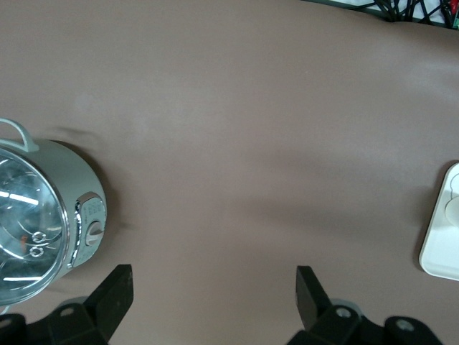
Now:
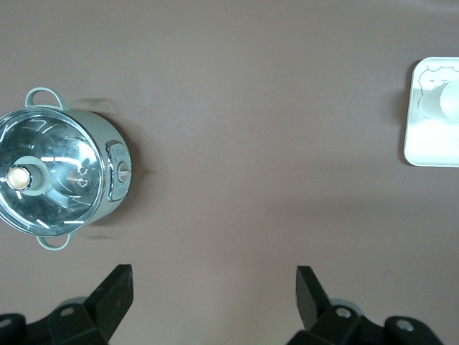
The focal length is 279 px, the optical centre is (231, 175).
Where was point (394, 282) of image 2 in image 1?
out of view
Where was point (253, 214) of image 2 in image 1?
[239, 294]
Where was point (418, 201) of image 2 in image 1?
[424, 311]
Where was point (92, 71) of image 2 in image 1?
[77, 96]
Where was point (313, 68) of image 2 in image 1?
[338, 146]
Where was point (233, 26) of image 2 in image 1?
[256, 80]
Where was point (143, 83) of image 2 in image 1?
[137, 122]
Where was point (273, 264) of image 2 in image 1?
out of view
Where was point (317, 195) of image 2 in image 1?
hidden
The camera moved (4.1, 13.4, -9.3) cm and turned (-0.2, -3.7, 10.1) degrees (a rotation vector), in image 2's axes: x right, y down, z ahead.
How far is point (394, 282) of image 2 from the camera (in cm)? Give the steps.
In image 1: out of view, so can't triangulate
Estimated depth ≈ 63.9 cm
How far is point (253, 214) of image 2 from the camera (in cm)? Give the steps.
In image 1: (239, 294)
Lens distortion: small
Without the rotation = (239, 294) rotated by (0.2, 3.7, -10.1) degrees = (278, 289)
Shift in y = 289 - 214 = 75 px
Pixels from centre = 289 - 175 = 114 px
Depth = (focal length · move down - pixels from centre · move ahead) / shift = (279 · 13.4 - 114 · (-9.3)) / 75 = (3738.6 - (-1060.2)) / 75 = 4798.8 / 75 = 64.0 cm
